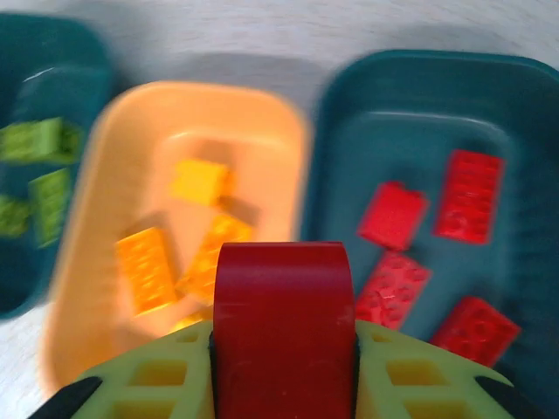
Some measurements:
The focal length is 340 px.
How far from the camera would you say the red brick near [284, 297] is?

2.9 in.

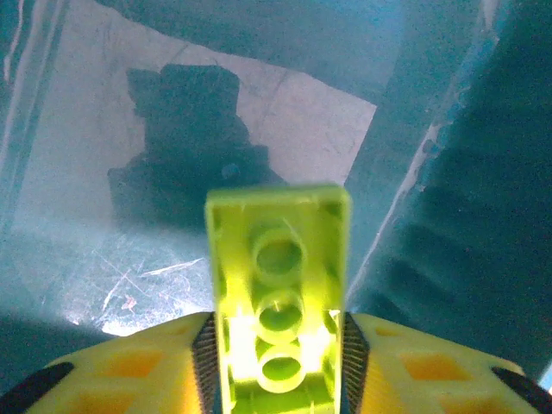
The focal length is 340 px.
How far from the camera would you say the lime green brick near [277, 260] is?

3.3 in.

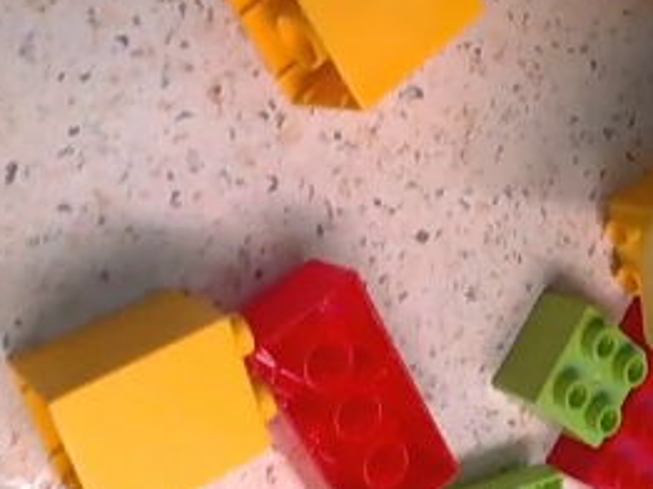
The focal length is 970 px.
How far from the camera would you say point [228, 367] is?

7.7 in.

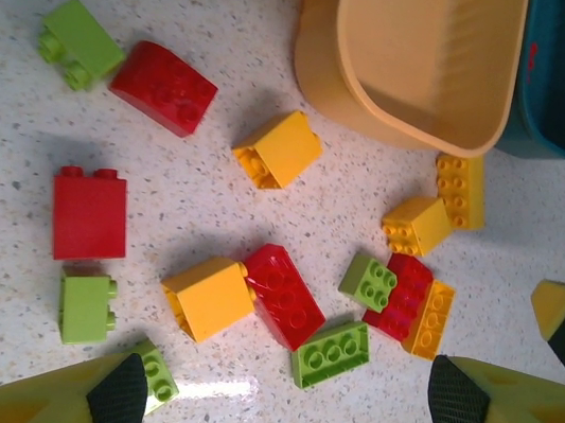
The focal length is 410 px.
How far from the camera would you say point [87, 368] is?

3.2 in.

